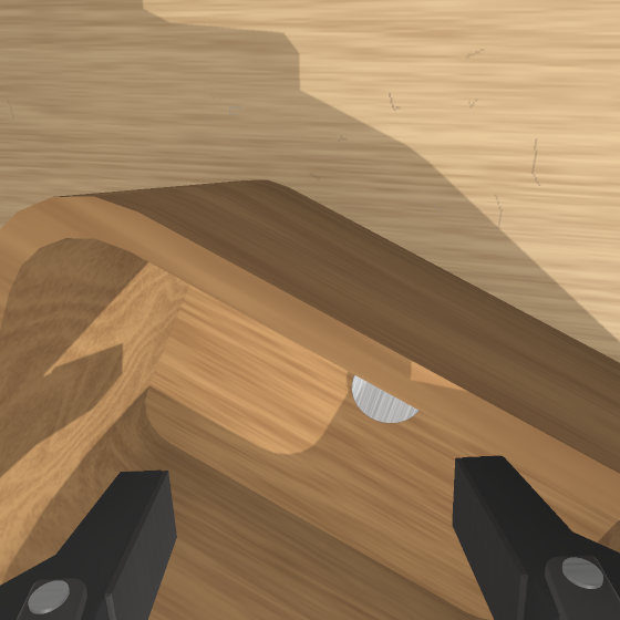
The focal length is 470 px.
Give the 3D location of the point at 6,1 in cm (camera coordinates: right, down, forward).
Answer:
(-8.0, -8.1, 12.4)

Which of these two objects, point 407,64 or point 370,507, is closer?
point 407,64

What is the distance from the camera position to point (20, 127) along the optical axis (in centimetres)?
13.4

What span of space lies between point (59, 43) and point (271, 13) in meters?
0.059

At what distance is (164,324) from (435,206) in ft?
0.257

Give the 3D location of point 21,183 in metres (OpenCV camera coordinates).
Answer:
(-0.085, -0.037, 0.139)

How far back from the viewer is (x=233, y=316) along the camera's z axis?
0.438 ft

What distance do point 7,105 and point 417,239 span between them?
12.0cm

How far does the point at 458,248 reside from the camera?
11.8 cm

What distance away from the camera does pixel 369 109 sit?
4.46 inches

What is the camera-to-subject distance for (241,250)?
0.200 feet

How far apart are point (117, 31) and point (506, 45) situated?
95 millimetres

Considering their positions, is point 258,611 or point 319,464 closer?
point 258,611

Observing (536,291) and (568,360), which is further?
(536,291)

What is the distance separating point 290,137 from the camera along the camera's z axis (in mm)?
119

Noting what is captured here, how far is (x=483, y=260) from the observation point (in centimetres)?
11.8

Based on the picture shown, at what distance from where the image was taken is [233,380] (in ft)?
0.457
